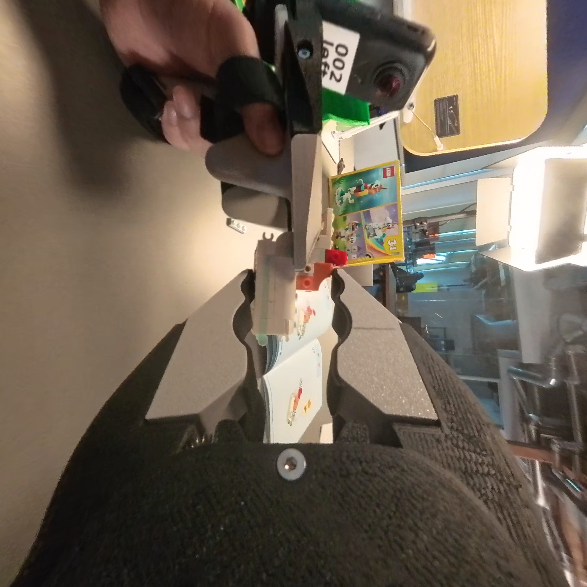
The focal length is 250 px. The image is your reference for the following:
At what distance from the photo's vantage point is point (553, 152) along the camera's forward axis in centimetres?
40.9

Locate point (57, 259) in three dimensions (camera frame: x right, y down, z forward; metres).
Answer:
(-0.120, -0.017, 0.125)

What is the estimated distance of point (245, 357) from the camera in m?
0.079

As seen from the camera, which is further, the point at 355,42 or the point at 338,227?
the point at 338,227

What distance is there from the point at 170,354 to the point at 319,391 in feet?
1.283

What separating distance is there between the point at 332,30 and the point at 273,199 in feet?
0.365

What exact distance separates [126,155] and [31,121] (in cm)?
4.4

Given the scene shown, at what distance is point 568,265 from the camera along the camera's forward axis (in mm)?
3365

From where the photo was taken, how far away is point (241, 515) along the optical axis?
43mm

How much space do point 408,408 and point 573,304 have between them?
17.225 feet

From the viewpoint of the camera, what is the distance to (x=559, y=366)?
11.975ft

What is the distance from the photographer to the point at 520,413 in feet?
15.133

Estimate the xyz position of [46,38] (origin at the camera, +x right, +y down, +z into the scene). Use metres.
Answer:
(-0.125, -0.130, 0.125)

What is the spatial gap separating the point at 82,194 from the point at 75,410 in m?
0.116

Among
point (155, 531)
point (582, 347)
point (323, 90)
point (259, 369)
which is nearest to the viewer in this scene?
point (155, 531)

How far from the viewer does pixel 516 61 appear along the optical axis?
0.423 metres

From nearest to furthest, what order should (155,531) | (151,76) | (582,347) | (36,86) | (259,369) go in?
(155,531) < (36,86) < (151,76) < (259,369) < (582,347)

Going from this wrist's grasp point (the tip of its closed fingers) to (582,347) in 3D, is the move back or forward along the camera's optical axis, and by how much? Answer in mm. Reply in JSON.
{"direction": "forward", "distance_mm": 3040}

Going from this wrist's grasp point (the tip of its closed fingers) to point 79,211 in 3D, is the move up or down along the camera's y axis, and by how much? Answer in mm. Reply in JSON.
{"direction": "up", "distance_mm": 31}

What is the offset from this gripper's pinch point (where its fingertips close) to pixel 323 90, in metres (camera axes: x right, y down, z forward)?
(0.051, -0.335, 0.269)

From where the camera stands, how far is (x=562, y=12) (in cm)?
107.7

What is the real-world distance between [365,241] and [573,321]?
4.780m

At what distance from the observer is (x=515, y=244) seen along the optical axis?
64.1cm

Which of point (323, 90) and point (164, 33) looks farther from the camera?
point (323, 90)

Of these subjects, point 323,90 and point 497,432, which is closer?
point 497,432

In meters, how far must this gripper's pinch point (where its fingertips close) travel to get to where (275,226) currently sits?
0.036

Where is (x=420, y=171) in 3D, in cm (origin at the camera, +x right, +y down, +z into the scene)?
(233.2, -222.6, 451.1)
